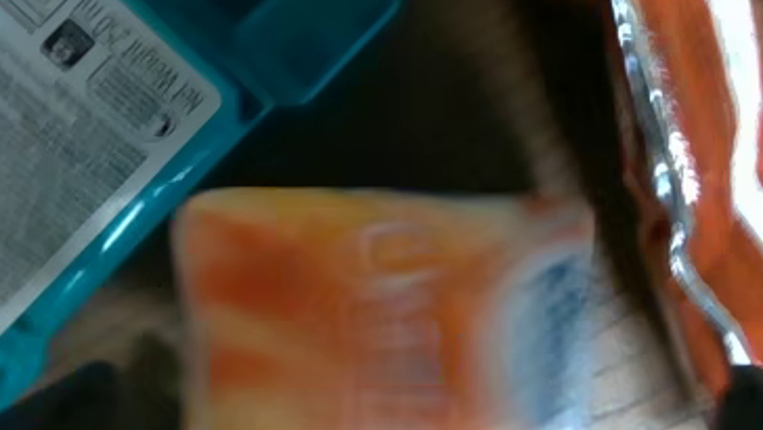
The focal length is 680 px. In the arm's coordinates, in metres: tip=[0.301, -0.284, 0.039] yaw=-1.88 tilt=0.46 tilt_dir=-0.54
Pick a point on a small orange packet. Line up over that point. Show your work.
Small orange packet: at (393, 351)
Going straight down, the gripper lands at: (401, 373)
Gap right in the image ≈ -0.001 m
Gap up in the image ≈ 0.004 m
Image right, in the arm's axes = (cos(yaw), sin(yaw)) = (cos(-1.88), sin(-1.88)) = (-0.304, -0.953)
Image up, in the arm's axes = (-sin(yaw), cos(yaw)) = (0.953, -0.304)
Move = gap right × image right + gap up × image up = -0.001 × (-0.304, -0.953) + 0.004 × (0.953, -0.304) = (0.004, 0.000) m
Goal = tip + move = (0.301, -0.284) + (0.004, 0.000) = (0.305, -0.284) m
Length of the move = √(0.004² + 0.000²) = 0.004 m
Lined up to begin with (within 0.02 m)? 0.004 < 0.02, so yes
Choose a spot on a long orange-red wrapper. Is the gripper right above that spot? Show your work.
Long orange-red wrapper: at (726, 162)
Going straight down, the gripper lands at: (401, 373)
Gap right in the image ≈ 0.056 m
Gap up in the image ≈ 0.035 m
Image right, in the arm's axes = (cos(yaw), sin(yaw)) = (cos(-1.88), sin(-1.88)) = (-0.304, -0.953)
Image up, in the arm's axes = (-sin(yaw), cos(yaw)) = (0.953, -0.304)
Move = gap right × image right + gap up × image up = 0.056 × (-0.304, -0.953) + 0.035 × (0.953, -0.304) = (0.016, -0.064) m
Goal = tip + move = (0.301, -0.284) + (0.016, -0.064) = (0.317, -0.348) m
Length of the move = √(0.016² + (-0.064)²) = 0.066 m
Lined up (within 0.02 m)? 0.066 ≥ 0.02, so no
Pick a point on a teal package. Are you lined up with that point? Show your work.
Teal package: at (15, 99)
Going straight down, the gripper lands at: (401, 373)
Gap right in the image ≈ -0.058 m
Gap up in the image ≈ 0.043 m
Image right, in the arm's axes = (cos(yaw), sin(yaw)) = (cos(-1.88), sin(-1.88)) = (-0.304, -0.953)
Image up, in the arm's axes = (-sin(yaw), cos(yaw)) = (0.953, -0.304)
Move = gap right × image right + gap up × image up = -0.058 × (-0.304, -0.953) + 0.043 × (0.953, -0.304) = (0.059, 0.042) m
Goal = tip + move = (0.301, -0.284) + (0.059, 0.042) = (0.360, -0.242) m
Length of the move = √(0.059² + 0.042²) = 0.072 m
Lined up (within 0.02 m)? 0.072 ≥ 0.02, so no
